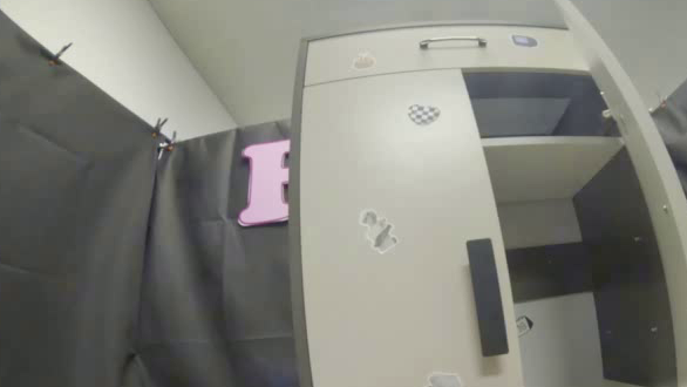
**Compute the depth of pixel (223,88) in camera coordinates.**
About 260.0 cm

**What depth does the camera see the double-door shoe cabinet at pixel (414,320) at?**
About 42.2 cm

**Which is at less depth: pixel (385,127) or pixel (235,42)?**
Pixel (385,127)

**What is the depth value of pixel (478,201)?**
About 47.5 cm

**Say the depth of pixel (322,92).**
About 63.9 cm

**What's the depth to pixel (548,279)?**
About 63.7 cm

